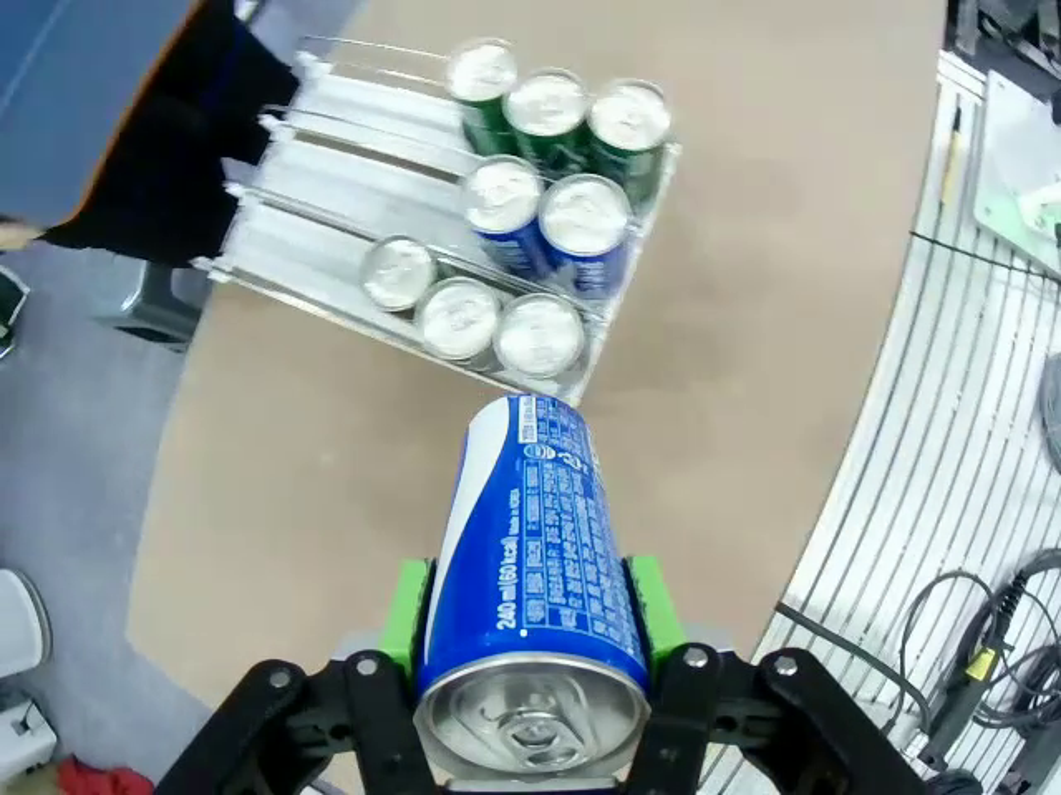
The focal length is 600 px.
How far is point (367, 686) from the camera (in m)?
0.10
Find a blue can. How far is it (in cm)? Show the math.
Location: (503, 189)
Edge pixels: (468, 222), (536, 215)
Span in the image = √((536 - 468)² + (222 - 215)²) = 68 px
Real span ≈ 4.2 cm
Depth = focal length × real span / span in the image = 600 × 4.2 / 68 = 37.1 cm
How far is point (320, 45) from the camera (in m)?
1.51
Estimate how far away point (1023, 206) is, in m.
0.52
